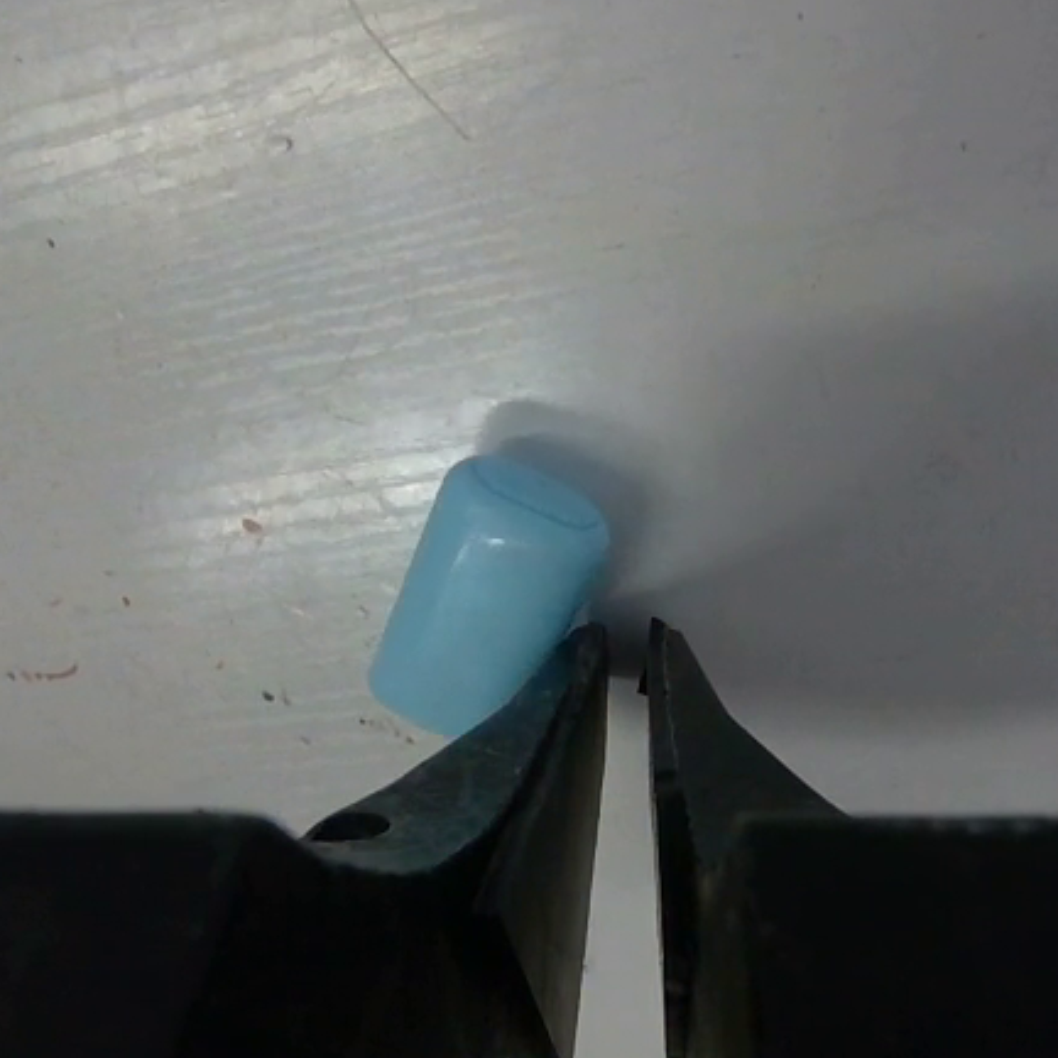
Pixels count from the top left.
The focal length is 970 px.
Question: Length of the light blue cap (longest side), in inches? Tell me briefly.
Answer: Roughly 1.6 inches.

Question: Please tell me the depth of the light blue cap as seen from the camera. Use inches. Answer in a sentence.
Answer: The camera is 5.1 inches from the light blue cap.

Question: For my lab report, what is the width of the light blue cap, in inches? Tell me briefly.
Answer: About 0.9 inches.

